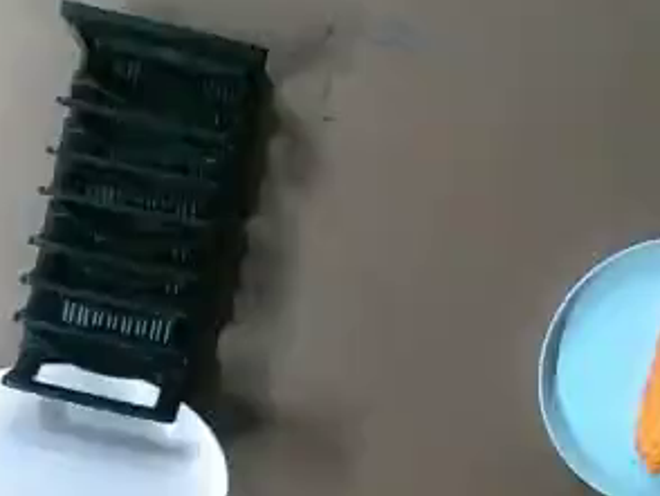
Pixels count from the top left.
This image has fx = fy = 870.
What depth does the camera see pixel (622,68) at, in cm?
60.0cm
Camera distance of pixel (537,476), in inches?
23.7in
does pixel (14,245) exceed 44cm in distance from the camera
Yes
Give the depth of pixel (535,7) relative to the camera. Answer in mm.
594mm
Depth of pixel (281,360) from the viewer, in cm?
58.4cm
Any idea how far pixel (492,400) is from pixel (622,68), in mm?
236mm
